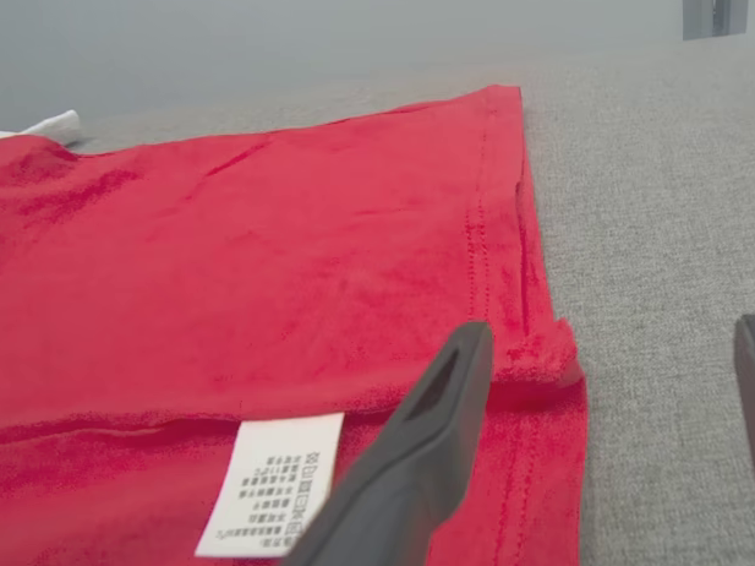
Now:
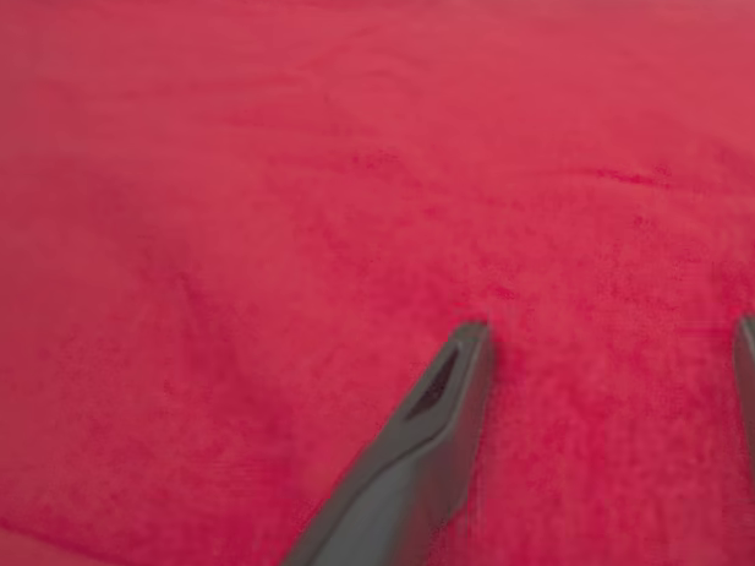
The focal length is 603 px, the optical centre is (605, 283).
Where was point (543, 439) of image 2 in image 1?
hidden
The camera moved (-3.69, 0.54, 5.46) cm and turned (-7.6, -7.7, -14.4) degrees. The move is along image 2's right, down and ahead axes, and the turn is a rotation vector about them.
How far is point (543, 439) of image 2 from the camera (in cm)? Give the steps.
Same point in image 1: hidden, so can't triangulate
Depth by eye ≈ 9.8 cm
